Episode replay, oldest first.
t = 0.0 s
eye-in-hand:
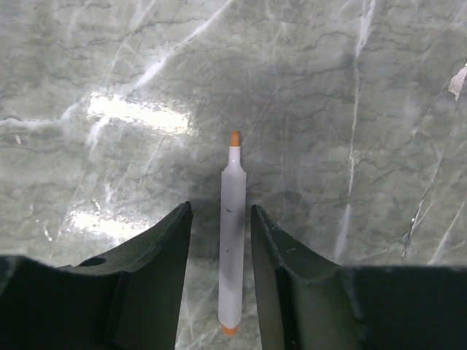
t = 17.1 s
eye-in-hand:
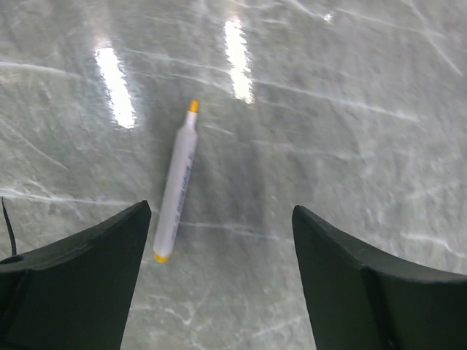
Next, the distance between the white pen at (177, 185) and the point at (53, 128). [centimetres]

8.2 centimetres

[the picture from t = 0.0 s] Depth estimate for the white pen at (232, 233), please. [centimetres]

15.2 centimetres

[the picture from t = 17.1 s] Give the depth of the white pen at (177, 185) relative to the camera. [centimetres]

18.6 centimetres

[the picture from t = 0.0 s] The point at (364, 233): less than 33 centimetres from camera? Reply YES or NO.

YES

